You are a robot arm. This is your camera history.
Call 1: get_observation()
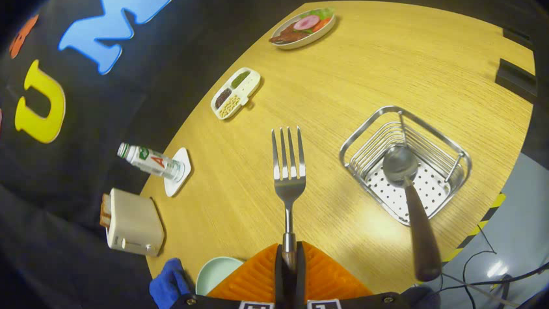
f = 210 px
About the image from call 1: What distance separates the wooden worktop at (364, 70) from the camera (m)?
0.325 meters.
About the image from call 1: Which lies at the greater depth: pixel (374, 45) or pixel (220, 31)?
Pixel (220, 31).
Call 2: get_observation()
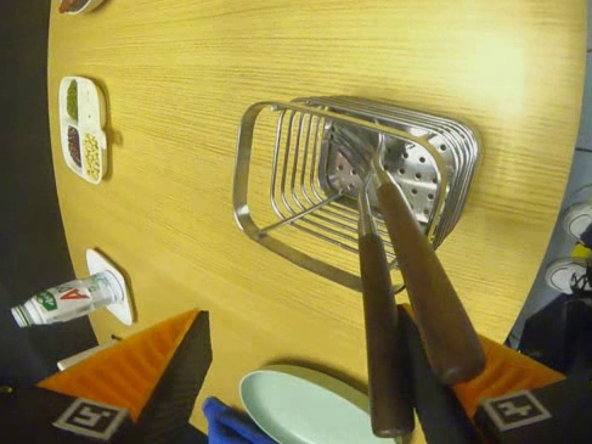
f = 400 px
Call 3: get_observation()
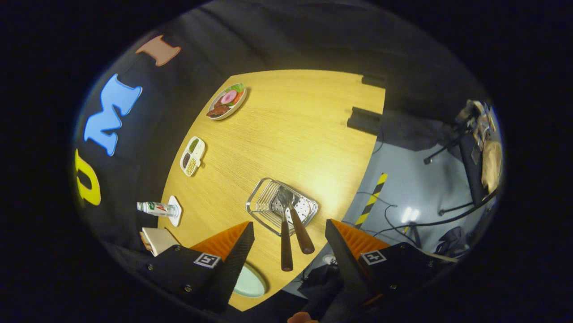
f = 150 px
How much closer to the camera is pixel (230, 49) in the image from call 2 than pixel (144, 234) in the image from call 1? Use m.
0.147 meters.
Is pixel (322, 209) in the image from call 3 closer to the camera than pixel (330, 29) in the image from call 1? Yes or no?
Yes.
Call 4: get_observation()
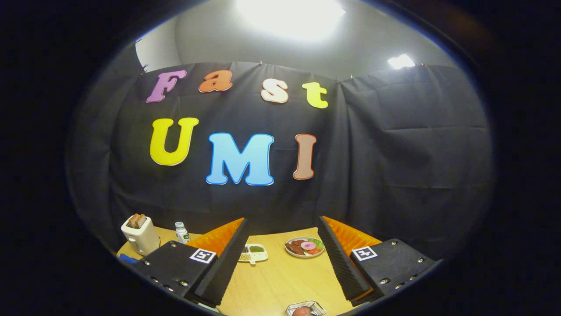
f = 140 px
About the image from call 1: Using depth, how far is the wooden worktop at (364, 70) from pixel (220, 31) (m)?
0.560 meters.
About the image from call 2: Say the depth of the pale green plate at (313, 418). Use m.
0.387 meters.
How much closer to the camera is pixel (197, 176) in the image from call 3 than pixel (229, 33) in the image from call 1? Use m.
0.167 meters.
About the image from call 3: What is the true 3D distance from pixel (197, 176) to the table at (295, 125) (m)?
0.408 meters.
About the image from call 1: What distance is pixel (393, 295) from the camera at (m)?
0.058 meters.
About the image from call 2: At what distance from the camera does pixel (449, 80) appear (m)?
0.202 meters.
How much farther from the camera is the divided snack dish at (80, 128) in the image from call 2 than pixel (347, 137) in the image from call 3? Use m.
0.210 meters.
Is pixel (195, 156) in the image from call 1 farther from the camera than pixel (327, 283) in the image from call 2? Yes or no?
Yes.
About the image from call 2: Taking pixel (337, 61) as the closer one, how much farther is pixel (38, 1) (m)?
0.288 meters.
